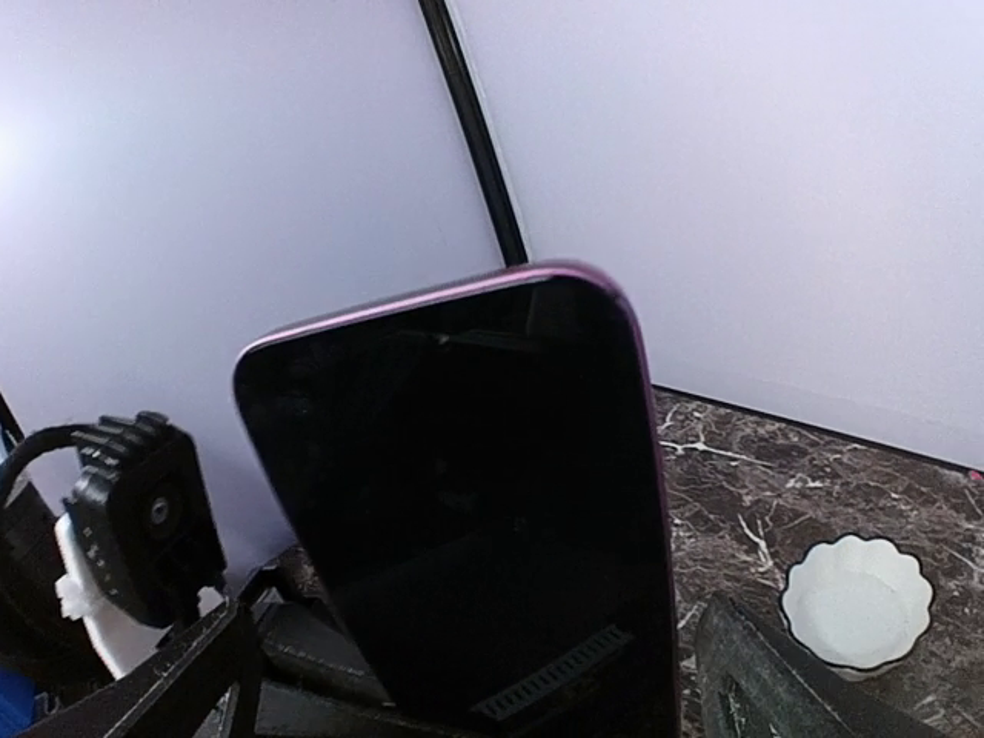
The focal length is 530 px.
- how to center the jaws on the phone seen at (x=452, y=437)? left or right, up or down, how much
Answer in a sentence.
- The alignment correction needed for the phone seen at (x=452, y=437) in the gripper's own frame is 4 millimeters left and 43 millimeters up.
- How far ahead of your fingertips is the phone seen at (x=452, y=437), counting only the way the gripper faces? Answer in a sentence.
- Depth-wise, along the approach, the phone seen at (x=452, y=437) lies in front of the fingers by 6 millimeters.
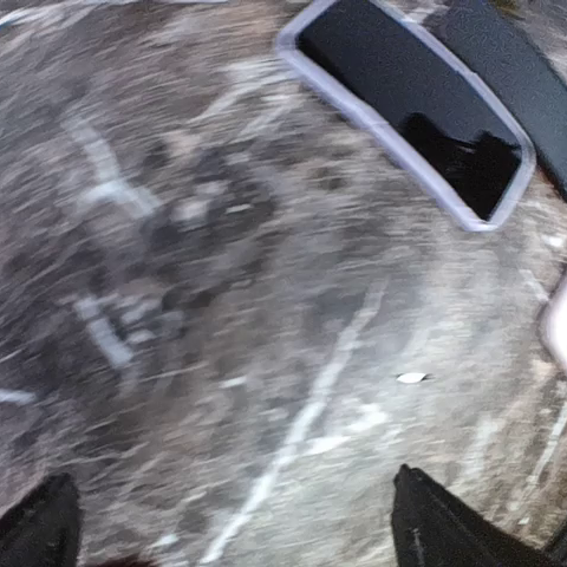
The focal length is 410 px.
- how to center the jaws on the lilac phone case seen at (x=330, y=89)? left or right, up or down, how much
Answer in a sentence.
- The alignment correction needed for the lilac phone case seen at (x=330, y=89) in the gripper's own frame is 48 millimeters right and 102 millimeters up.
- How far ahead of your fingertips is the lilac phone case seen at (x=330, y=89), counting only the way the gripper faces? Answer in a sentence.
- Depth-wise, along the approach, the lilac phone case seen at (x=330, y=89) lies in front of the fingers by 144 millimeters.
